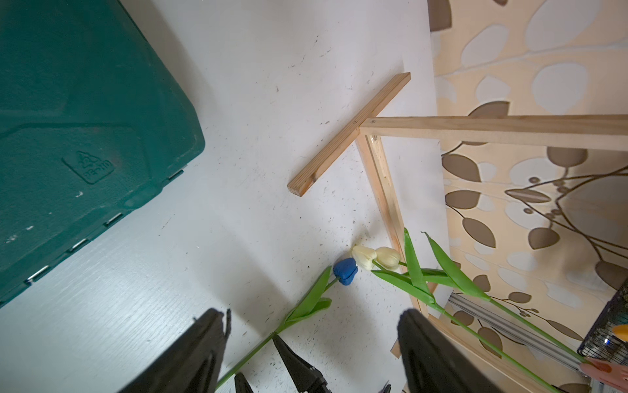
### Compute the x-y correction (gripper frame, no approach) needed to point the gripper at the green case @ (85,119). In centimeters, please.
12.8 left; 6.9 up

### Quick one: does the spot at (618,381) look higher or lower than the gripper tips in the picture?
lower

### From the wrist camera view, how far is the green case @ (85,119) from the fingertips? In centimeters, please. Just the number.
16.0

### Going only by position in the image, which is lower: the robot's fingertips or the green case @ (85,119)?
the robot's fingertips

